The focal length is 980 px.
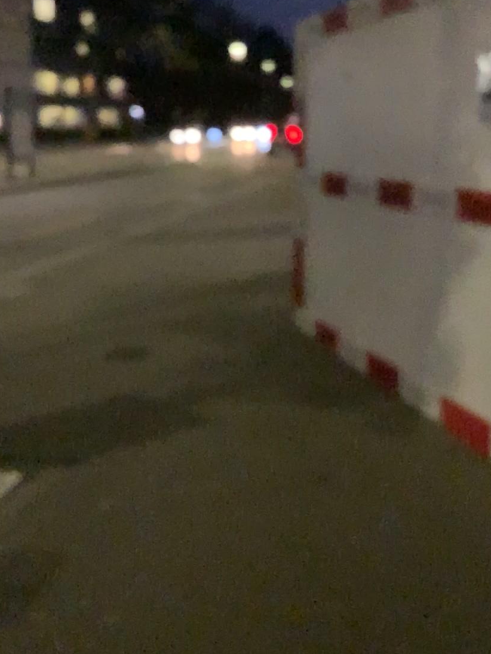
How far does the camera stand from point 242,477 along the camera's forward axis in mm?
3964

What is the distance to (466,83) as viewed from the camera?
4.11 m

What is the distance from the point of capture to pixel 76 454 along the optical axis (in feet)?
14.0

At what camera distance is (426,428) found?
4614 millimetres

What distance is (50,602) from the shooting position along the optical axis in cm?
296

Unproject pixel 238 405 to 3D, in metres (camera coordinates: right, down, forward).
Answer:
(-0.04, 0.39, 4.96)

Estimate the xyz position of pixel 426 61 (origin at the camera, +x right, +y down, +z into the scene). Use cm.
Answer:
(85, -125, 449)

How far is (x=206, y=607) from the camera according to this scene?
115 inches

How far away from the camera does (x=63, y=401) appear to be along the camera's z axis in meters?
5.05

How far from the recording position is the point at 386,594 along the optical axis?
9.72 feet

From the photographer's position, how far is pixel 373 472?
157 inches
